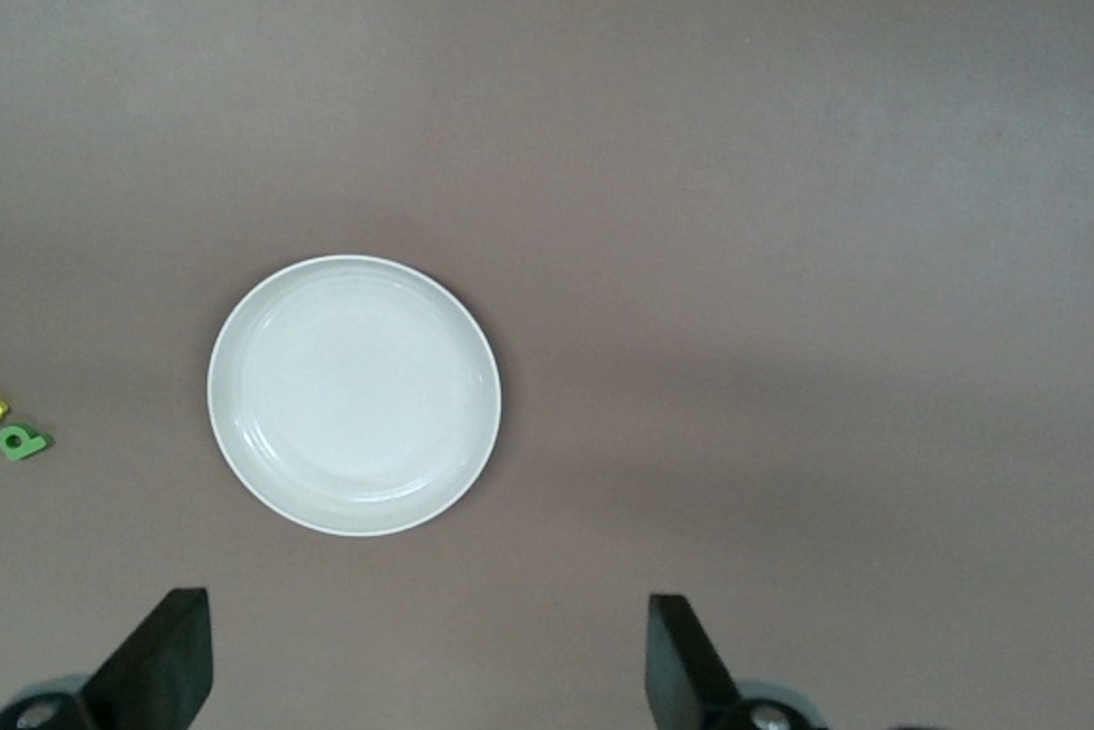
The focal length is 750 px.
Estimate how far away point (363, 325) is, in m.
0.51
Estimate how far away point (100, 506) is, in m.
0.55
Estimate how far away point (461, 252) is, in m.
0.50
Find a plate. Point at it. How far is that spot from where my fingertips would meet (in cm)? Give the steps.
Where the fingertips would meet: pixel (435, 609), depth ≈ 16.4 cm
Plate: pixel (354, 385), depth ≈ 52.1 cm
Ahead = object depth - fingertip depth = 52.1 - 16.4 = 35.7 cm
Right of the fingertips ≈ -8.0 cm
Down from the fingertips ≈ -2.8 cm
Straight-line distance = sqrt(ahead^2 + right^2 + down^2) = sqrt(35.7^2 + (-8.0)^2 + (-2.8)^2) = 36.7 cm
